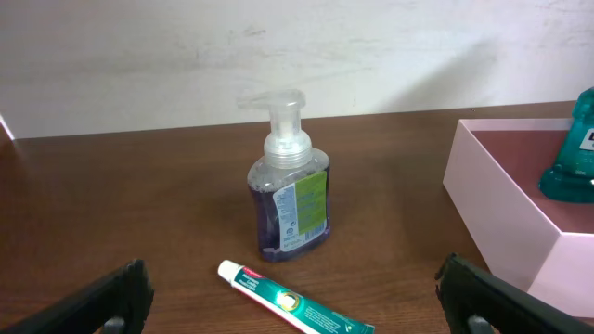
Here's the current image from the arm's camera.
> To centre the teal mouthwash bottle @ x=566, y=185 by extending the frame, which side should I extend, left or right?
Right
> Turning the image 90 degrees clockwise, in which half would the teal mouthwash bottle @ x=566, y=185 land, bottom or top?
Bottom
